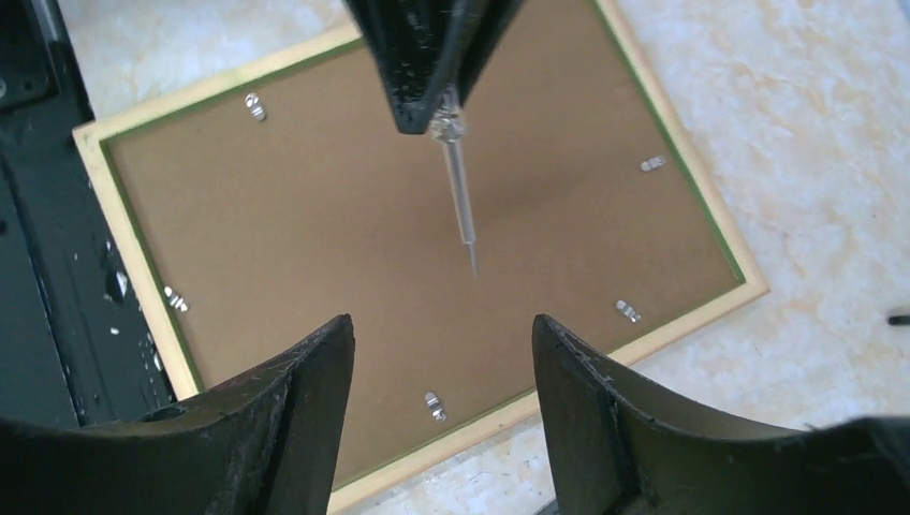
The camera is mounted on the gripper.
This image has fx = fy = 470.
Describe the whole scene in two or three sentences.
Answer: A brown board with a light wooden frame and green inner edging lies on a pale, marbled surface, with small shiny metal pieces near its edges. A thin, pointed tool hangs down from a black holder at the top, and two dark gripper fingers reach in from the bottom. Something black with small light flecks on it is at the left.
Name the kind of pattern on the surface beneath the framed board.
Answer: A pale, marble-like pattern
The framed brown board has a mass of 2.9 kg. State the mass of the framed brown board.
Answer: The framed brown board has a mass of 2.9 kg.
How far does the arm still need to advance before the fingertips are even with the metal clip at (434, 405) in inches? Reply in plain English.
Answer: Something like 2 in.
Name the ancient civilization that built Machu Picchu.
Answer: Machu Picchu was built by the Inca civilization.
